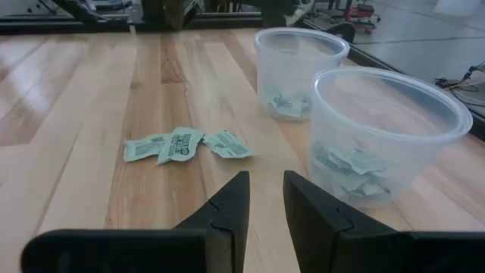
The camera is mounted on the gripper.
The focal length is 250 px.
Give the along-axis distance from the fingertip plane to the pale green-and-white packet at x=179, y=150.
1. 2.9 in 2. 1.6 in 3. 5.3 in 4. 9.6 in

3.

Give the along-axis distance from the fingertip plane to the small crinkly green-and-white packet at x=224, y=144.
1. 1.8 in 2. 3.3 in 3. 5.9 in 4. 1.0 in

3.

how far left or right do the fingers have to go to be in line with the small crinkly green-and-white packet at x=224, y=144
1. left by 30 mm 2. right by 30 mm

1.

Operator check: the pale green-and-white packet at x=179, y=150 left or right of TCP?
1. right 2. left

2.

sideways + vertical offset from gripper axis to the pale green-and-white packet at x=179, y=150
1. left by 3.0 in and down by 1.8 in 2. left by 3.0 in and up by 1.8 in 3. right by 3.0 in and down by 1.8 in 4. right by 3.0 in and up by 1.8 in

1.

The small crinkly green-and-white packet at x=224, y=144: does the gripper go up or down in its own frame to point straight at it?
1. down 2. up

1.

